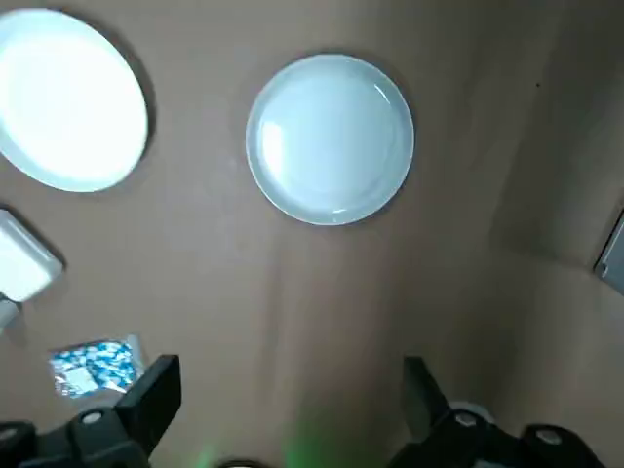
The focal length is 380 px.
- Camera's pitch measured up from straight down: 22°
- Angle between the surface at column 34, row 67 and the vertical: 88°
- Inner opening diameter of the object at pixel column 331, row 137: 0.17 m
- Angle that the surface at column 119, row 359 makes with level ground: 3°
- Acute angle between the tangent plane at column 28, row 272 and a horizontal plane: 3°
